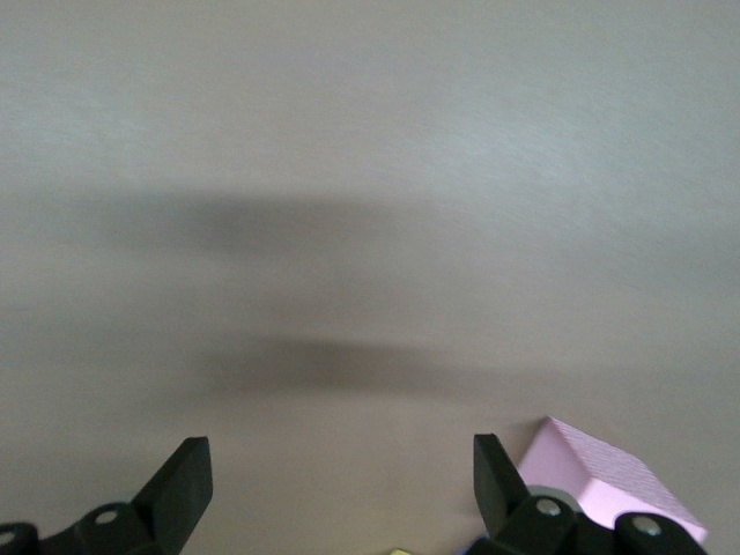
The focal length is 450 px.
The loose pink cube seen at x=607, y=481 — left of the gripper or not?
no
Which way in the onboard image, up or down, gets the tool pointing at the loose pink cube seen at x=607, y=481? Answer in a sentence.
It's down.
Along the gripper's forward direction, how far do the fingertips have left to the loose pink cube seen at x=607, y=481? Tell me briefly.
Approximately 3.7 cm.
